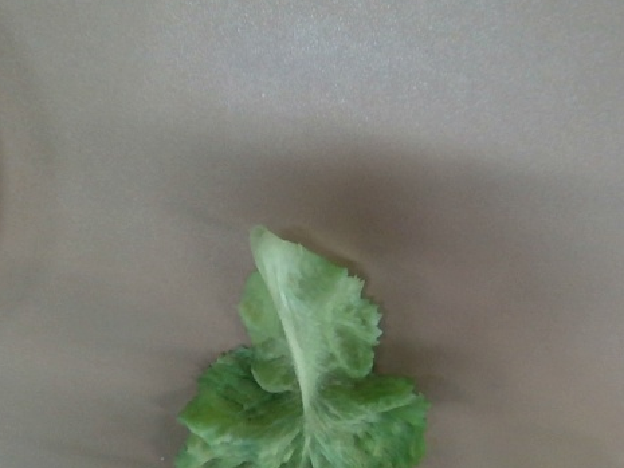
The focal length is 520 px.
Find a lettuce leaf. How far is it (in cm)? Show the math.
Location: (302, 441)
Opposite edges: (213, 364), (423, 446)
Apparent size = √((423 - 213)² + (446 - 364)²) = 225 px
Physical size ≈ 11.0 cm
Distance from the camera = focal length × physical size / apparent size = 520 × 11.0 / 225 = 25.4 cm
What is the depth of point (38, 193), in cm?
22.3
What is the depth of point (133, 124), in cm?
21.1
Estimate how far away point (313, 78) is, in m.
0.200
